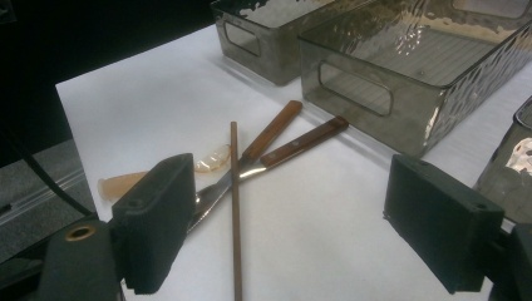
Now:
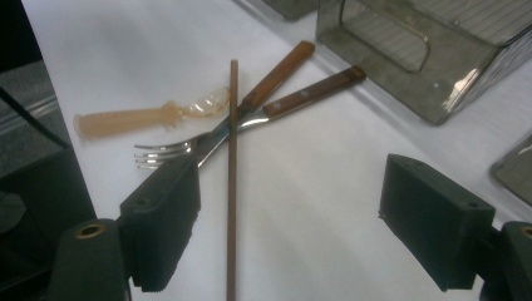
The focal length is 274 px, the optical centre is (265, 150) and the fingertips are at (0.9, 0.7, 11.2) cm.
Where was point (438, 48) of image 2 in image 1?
[399, 94]
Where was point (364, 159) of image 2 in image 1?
[354, 195]
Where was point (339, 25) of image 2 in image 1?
[320, 85]
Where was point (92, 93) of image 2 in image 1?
[113, 160]
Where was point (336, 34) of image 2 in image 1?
[319, 93]
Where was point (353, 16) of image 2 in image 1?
[332, 78]
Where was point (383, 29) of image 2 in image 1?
[357, 85]
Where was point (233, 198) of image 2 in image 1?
[238, 240]
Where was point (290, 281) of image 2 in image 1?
out of view
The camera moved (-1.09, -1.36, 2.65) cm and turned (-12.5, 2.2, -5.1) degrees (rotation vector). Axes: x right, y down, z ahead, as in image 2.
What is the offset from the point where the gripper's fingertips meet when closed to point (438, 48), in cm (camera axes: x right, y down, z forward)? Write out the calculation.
Match in image 1: (399, 94)
Lens distortion: small
Without the rotation = (399, 94) rotated by (12.5, -2.2, 5.1) degrees = (402, 42)
Disparity in x = 402 − 438 = -36 px
Pixels from centre = 402 − 265 = 137 px
Depth = (focal length × move right − pixels from centre × move ahead) / disparity = (274 × (-1.09) − 137 × 2.65) / (-36) = (-298.66 − 363.05) / (-36) = -661.71 / (-36) = 18.4 cm
Right of the camera ≈ 11.8 cm
Down from the camera ≈ -6.9 cm
Offset = (right, down, depth) − fingertips = (11.8, -6.9, 18.4) − (0.9, 0.7, 11.2) = (10.9, -7.6, 7.2) cm
Between the fingers? no
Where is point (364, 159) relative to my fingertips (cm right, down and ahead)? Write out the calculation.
Match in image 1: (354, 195)
Lens distortion: small
Without the rotation = (354, 195) rotated by (12.5, -2.2, 5.1) degrees = (340, 142)
Disparity in x = 340 − 364 = -24 px
Pixels from centre = 340 − 265 = 75 px
Depth = (focal length × move right − pixels from centre × move ahead) / disparity = (274 × (-1.09) − 75 × 2.65) / (-24) = (-298.66 − 198.75) / (-24) = -497.41 / (-24) = 20.7 cm
Right of the camera = (x − centre x) × depth / focal length = (364 − 265) × 20.7 / 274 = 7.5 cm
Down from the camera = (y − centre y) × depth / focal length = (159 − 150) × 20.7 / 274 = 0.7 cm
Offset = (right, down, depth) − fingertips = (7.5, 0.7, 20.7) − (0.9, 0.7, 11.2) = (6.6, 0.0, 9.5) cm
Between the fingers? no
